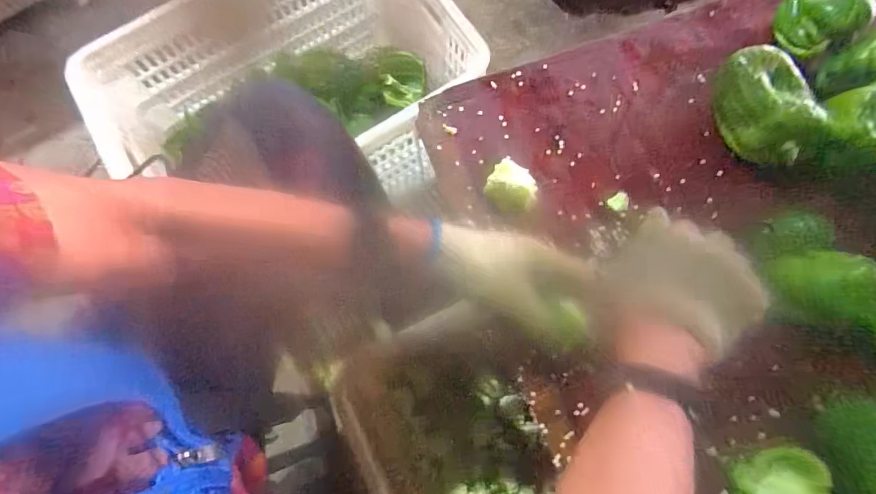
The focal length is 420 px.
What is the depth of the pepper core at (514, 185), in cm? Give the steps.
Edge pixels: (489, 174), (535, 204)
Actual size ≈ 5.6 cm
Apparent size = sqrt((535 - 489)^2 + (204 - 174)^2) = 55 px
Depth = focal length * actual size / apparent size = 420 * 5.6 / 55 = 42.8 cm
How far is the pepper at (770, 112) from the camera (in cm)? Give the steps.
Edge pixels: (770, 44), (770, 165)
Actual size ≈ 12.2 cm
Apparent size = 165 - 44 = 121 px
Depth = focal length * actual size / apparent size = 420 * 12.2 / 121 = 42.3 cm
